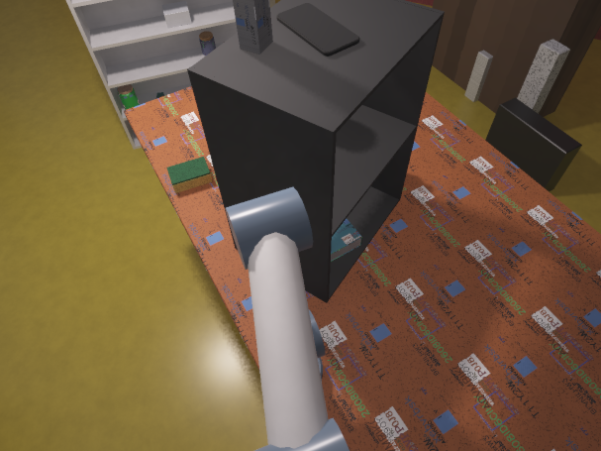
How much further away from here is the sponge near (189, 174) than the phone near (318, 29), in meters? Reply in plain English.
The camera's distance to the sponge near (189, 174) is greater than its distance to the phone near (318, 29) by 0.49 m.
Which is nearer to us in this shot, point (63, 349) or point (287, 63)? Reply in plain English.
The nearer to the camera, of point (63, 349) and point (287, 63), is point (287, 63).
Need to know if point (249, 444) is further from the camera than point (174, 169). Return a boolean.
true
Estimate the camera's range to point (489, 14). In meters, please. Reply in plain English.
Seen from the camera, point (489, 14) lies at a depth of 2.31 m.
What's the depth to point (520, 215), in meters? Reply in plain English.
Point (520, 215) appears at a camera distance of 1.18 m.
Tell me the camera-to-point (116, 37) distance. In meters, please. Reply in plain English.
In this image, the depth of point (116, 37) is roughly 2.03 m.
